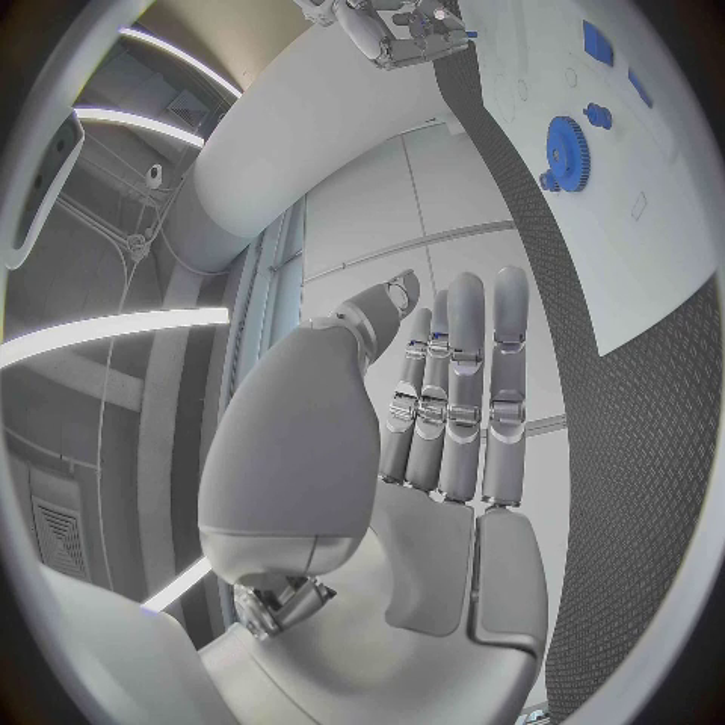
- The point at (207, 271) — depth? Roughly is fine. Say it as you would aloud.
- One hundred fifty-eight centimetres.
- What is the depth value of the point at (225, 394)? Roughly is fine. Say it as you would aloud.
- One hundred thirty-seven centimetres.
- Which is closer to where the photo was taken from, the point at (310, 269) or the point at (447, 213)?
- The point at (447, 213).
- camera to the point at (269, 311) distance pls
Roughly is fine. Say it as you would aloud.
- Two hundred five centimetres.
